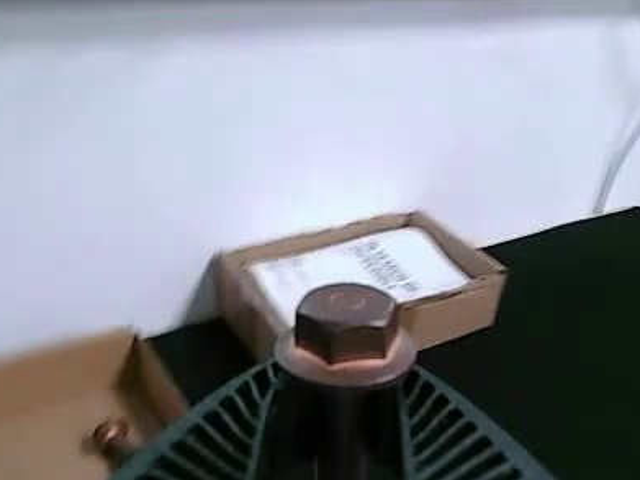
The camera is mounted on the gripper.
[INFO] pixel x=301, y=115 depth from viewpoint: 57.4 centimeters
[INFO] pixel x=298, y=20 observed depth: 53.5 centimeters
[INFO] depth at pixel x=364, y=298: 12.5 centimeters
[INFO] depth at pixel x=9, y=141: 46.0 centimeters
[INFO] pixel x=410, y=230 observed depth: 64.7 centimeters
[INFO] 3D dist pixel x=410, y=230 to pixel x=9, y=141: 32.6 centimeters
[INFO] which farther pixel x=459, y=74 vs pixel x=28, y=220: pixel x=459, y=74
